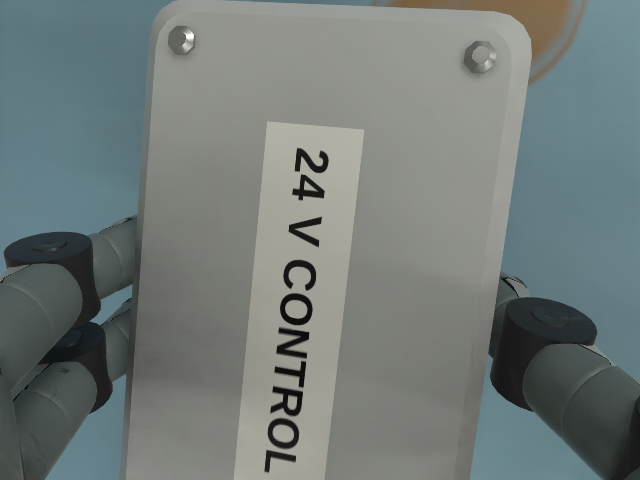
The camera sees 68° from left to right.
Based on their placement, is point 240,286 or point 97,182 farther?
point 97,182

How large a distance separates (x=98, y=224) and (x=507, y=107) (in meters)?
0.183

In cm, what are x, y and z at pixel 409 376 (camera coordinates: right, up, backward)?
(1.8, -2.8, -9.7)

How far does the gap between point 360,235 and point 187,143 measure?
42 mm

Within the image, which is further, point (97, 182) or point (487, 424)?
point (97, 182)

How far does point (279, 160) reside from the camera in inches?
3.86

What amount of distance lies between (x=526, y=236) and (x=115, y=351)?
14.5cm

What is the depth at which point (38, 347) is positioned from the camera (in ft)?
0.269

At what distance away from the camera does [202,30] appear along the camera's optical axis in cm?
9.9

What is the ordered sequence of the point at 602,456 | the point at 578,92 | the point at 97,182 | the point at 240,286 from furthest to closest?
the point at 97,182
the point at 578,92
the point at 240,286
the point at 602,456

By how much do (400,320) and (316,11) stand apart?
65 mm

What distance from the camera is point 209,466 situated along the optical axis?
0.107m

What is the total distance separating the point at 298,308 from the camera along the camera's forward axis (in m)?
0.100

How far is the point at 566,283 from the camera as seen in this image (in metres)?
0.178

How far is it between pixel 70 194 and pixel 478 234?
0.189 metres

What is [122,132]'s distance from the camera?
0.207 metres

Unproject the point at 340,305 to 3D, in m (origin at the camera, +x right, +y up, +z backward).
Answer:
(0.004, -0.013, -0.098)

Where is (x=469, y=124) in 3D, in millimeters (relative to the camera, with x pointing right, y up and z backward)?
(28, 22, -91)

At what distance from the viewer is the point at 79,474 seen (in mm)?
226

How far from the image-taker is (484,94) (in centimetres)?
9.0

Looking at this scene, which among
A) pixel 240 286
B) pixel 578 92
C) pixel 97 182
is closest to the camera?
pixel 240 286

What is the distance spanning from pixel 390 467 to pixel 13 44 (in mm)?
233

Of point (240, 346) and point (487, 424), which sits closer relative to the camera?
point (240, 346)
